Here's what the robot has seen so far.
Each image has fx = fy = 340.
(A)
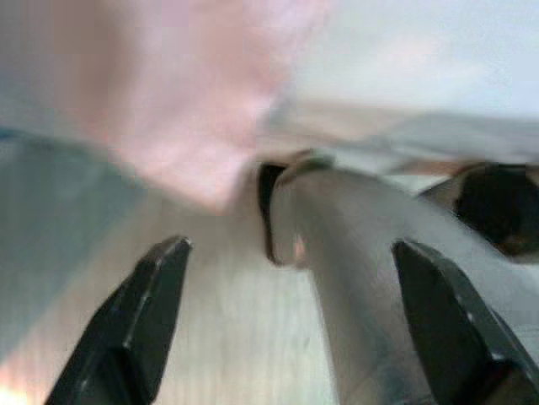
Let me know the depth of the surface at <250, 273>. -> About 65.2 cm.
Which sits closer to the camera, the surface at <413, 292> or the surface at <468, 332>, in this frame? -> The surface at <468, 332>.
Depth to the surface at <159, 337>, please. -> About 8.2 cm.
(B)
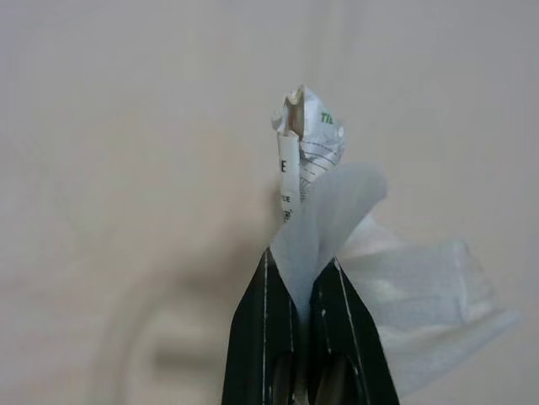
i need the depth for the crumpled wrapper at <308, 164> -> About 9.9 cm.
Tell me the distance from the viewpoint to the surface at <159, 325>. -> About 17.0 cm.
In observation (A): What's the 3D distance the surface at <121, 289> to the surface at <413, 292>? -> About 7.8 cm.
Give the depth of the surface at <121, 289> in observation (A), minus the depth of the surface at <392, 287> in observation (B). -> -3.5 cm.
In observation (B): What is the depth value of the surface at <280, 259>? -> About 8.0 cm.
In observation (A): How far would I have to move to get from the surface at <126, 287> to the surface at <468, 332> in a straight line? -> About 7.3 cm.
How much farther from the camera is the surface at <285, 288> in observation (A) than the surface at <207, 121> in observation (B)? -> 45.9 cm.
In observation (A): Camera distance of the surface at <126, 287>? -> About 7.3 cm.
